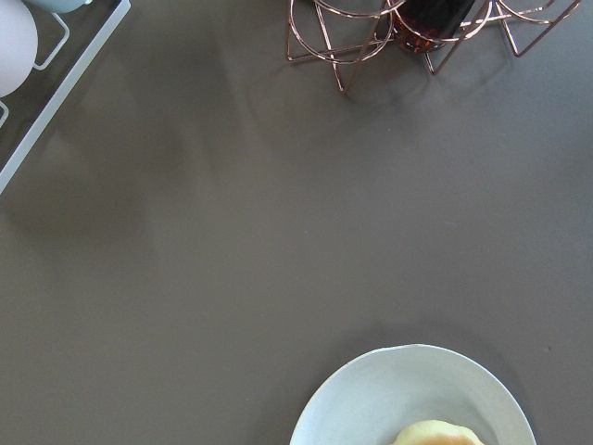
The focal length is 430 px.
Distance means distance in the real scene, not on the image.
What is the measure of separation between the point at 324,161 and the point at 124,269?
19.2 centimetres

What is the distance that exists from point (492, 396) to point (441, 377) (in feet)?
0.142

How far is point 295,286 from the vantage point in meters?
0.363

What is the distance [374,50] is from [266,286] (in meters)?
0.229

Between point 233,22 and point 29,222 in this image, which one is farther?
point 233,22

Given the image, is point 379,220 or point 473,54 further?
point 473,54

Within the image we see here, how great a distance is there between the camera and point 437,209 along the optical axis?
38.4cm

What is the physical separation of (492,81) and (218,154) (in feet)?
0.877

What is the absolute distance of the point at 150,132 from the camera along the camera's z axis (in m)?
0.375

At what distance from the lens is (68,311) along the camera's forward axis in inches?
13.62

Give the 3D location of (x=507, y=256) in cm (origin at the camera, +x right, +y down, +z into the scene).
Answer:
(18.7, 2.8, 38.3)

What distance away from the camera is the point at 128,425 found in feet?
1.102

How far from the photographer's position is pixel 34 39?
0.285m

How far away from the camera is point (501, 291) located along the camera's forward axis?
377 mm

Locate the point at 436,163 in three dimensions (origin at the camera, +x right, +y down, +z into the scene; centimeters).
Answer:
(12.7, -5.6, 39.1)

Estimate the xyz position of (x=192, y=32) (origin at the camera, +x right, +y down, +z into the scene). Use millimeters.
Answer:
(-95, -175, 392)

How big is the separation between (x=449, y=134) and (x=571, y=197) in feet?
0.414

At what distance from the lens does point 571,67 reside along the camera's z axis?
41.8 cm

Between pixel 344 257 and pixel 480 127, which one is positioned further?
pixel 480 127

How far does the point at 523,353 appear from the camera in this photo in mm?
370

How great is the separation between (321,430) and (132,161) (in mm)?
273
